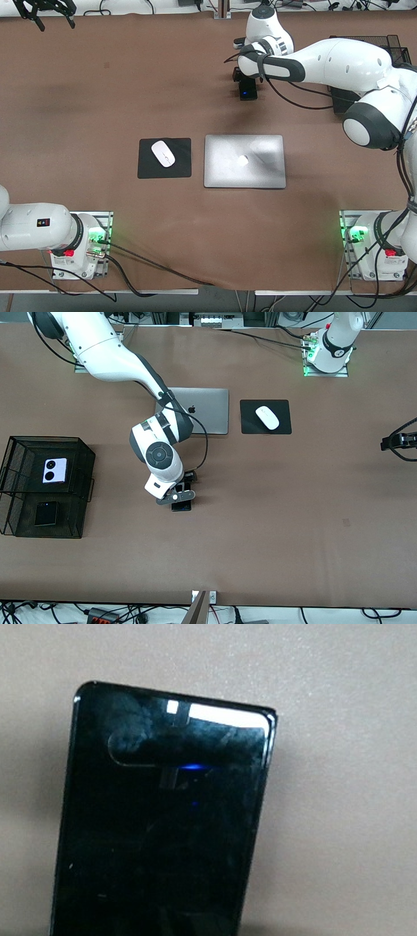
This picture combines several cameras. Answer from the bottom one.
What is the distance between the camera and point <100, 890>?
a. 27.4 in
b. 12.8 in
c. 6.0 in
c.
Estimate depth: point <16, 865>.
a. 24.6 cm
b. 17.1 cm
b.
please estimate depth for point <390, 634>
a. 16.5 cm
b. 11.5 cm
a.
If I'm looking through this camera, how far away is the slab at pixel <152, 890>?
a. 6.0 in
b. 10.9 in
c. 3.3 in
a.
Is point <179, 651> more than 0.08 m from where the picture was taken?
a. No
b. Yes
b.
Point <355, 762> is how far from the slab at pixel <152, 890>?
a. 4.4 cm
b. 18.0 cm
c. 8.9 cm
c.
